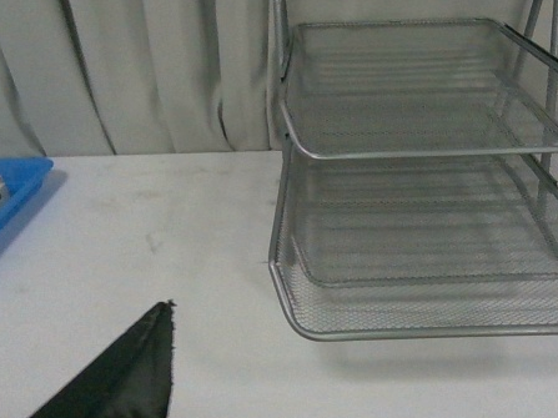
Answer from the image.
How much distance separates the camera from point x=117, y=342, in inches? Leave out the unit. 3.4
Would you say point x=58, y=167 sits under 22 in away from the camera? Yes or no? No
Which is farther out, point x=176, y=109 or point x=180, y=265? point x=176, y=109
